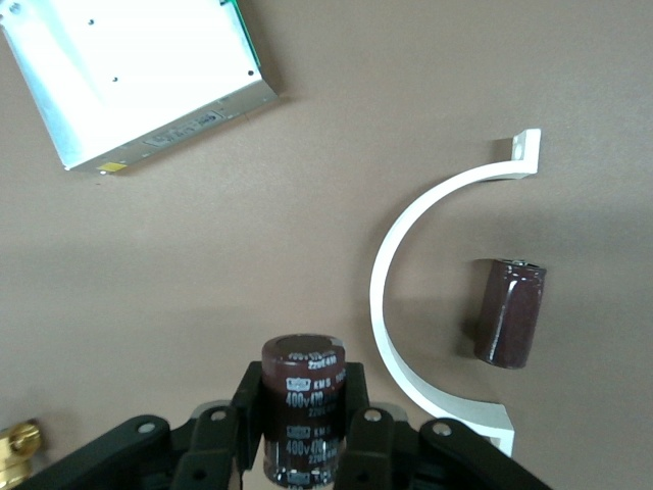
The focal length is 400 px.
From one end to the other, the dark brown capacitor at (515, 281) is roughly 63 millimetres.
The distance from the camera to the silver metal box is 221 millimetres.
